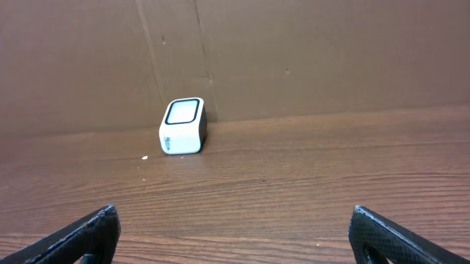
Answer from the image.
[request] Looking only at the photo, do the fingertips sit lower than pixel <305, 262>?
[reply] no
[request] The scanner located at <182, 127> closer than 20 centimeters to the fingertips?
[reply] no
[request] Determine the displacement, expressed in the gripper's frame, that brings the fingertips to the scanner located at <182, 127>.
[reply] left 10.9 centimeters, then down 13.0 centimeters, then forward 38.8 centimeters
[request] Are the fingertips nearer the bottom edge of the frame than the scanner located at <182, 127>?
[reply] yes
